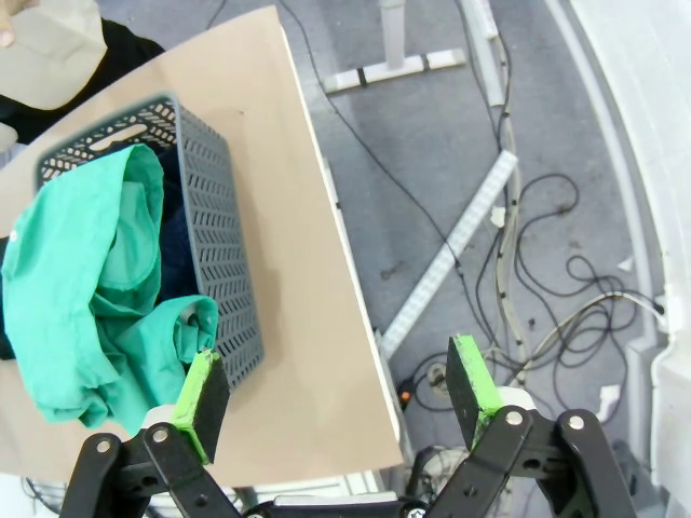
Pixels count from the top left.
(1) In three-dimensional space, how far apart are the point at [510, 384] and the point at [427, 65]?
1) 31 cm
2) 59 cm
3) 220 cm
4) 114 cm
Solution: 4)
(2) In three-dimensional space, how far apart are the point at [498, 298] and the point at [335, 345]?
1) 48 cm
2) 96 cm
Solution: 2)
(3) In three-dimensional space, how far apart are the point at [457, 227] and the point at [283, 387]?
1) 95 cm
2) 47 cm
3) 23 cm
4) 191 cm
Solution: 1)
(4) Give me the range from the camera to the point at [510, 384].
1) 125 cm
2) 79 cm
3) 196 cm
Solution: 1)
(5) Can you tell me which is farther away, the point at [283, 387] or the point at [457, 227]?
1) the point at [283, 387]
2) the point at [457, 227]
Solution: 2)
